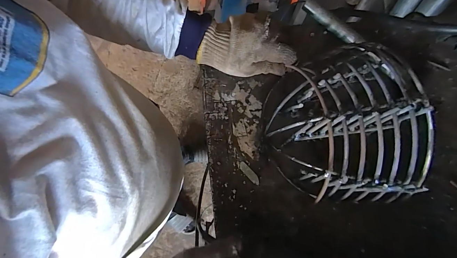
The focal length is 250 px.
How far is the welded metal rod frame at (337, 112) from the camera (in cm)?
34.6
